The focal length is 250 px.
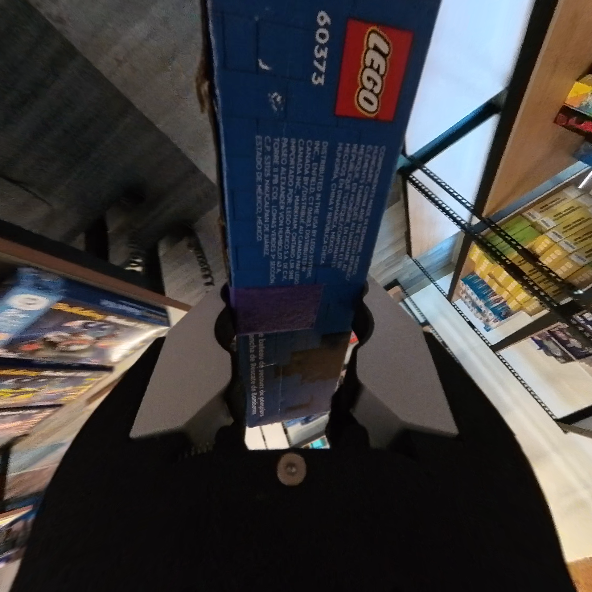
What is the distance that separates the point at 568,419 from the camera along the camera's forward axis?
68.56 inches

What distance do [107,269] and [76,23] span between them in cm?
70.2

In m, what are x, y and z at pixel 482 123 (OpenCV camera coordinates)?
(1.100, -1.015, 1.463)

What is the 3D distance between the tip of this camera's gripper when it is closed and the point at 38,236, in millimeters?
677

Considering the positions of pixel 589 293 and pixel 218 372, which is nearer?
pixel 218 372

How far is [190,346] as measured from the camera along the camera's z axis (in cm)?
8.5

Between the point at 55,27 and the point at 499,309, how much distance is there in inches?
93.93

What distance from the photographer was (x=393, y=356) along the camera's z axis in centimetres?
8.1

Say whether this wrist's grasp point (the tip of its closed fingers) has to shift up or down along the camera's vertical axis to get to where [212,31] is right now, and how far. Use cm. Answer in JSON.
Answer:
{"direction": "up", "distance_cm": 4.9}

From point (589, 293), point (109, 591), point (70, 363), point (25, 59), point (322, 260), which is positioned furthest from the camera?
point (589, 293)

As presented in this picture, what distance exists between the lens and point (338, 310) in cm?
11.9

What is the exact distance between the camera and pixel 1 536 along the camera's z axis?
3196 millimetres

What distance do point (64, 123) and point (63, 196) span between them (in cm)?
28.8

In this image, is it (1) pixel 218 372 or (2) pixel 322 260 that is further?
(2) pixel 322 260

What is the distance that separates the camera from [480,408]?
0.214ft

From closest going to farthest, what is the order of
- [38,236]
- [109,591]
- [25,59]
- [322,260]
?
1. [109,591]
2. [322,260]
3. [38,236]
4. [25,59]

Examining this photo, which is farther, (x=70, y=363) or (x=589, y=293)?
(x=589, y=293)

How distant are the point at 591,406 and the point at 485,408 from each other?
270.8 cm

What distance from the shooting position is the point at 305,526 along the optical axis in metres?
0.043

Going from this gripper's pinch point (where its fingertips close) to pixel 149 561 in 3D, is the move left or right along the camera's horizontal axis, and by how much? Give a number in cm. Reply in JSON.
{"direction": "left", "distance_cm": 2.2}

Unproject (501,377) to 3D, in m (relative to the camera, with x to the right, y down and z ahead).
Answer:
(2.323, 0.920, 2.811)

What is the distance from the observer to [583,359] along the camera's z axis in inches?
50.80

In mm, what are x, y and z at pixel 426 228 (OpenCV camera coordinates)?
(1146, -590, 2185)

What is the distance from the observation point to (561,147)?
0.930 metres

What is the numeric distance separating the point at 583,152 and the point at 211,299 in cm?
154.6

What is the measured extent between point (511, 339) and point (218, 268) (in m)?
1.990

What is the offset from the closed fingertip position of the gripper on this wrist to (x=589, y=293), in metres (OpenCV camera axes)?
(1.013, 0.005, 0.701)
